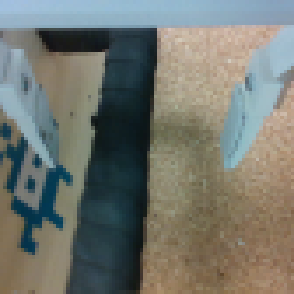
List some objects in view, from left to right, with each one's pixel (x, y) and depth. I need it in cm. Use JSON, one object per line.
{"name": "wooden board", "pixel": [71, 85], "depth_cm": 28.4}
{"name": "wooden board", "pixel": [211, 229], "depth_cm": 30.0}

